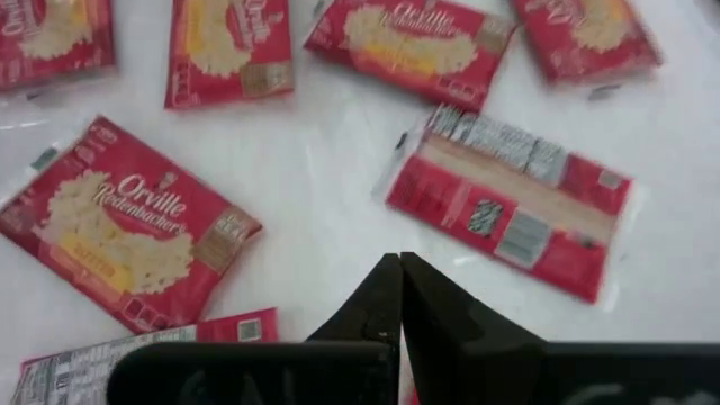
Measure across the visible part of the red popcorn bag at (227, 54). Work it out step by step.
Actual span ≈ 10.0 cm
Endpoints: (170, 54), (290, 54)
Span in the image = 290 − 170 = 120 px
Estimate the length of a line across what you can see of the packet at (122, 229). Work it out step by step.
Actual span ≈ 10.4 cm
Endpoints: (80, 290), (170, 161)
Span in the image = √((170 − 80)² + (290 − 161)²) = 157 px
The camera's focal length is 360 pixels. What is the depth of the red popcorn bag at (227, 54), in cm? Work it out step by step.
Depth = focal length × actual span / span in the image = 360 × 10.0 / 120 = 30.0 cm
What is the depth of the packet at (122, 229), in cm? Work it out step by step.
Depth = focal length × actual span / span in the image = 360 × 10.4 / 157 = 23.8 cm
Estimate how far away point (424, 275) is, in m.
0.087
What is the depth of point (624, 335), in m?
0.240
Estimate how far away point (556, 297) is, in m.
0.248
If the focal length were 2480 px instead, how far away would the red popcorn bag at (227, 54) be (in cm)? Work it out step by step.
Depth = focal length × actual span / span in the image = 2480 × 10.0 / 120 = 206.7 cm
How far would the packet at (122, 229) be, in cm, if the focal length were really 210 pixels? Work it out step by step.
Depth = focal length × actual span / span in the image = 210 × 10.4 / 157 = 13.9 cm
